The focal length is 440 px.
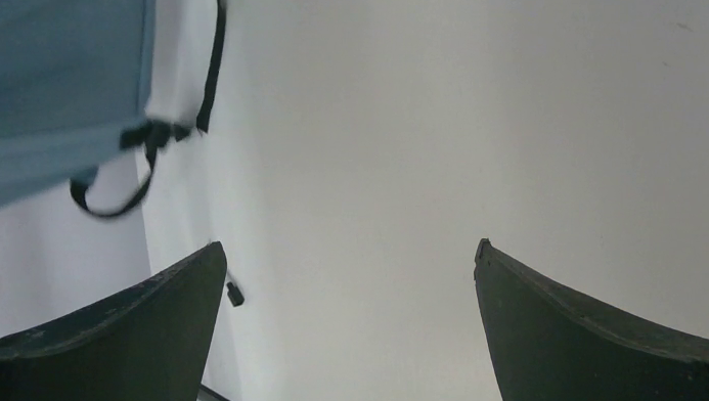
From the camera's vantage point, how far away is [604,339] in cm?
7.4

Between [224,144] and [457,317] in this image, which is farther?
[224,144]

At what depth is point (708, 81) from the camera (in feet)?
0.74

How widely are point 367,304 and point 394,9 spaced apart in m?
0.26

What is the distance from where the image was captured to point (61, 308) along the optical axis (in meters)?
0.77

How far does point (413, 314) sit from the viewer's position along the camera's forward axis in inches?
15.02

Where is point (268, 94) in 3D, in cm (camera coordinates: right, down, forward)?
(-9.6, -11.8, 49.0)

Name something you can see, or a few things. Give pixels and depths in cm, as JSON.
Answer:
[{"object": "hanging bag", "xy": [19, 79], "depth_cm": 42.3}]

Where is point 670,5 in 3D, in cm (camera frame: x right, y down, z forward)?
(16.7, -10.3, 23.1)

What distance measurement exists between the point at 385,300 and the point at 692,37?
0.952 feet

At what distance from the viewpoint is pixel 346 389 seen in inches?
18.07

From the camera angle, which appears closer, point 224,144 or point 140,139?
point 140,139

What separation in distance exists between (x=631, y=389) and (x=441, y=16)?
12.21 inches

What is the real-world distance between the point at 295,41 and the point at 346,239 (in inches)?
8.14

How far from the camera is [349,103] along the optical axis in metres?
0.40

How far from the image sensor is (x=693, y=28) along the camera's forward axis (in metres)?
0.23

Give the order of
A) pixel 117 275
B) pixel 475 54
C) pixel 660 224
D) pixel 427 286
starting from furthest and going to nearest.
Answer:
pixel 117 275, pixel 427 286, pixel 475 54, pixel 660 224

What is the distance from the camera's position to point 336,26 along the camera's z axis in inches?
15.91
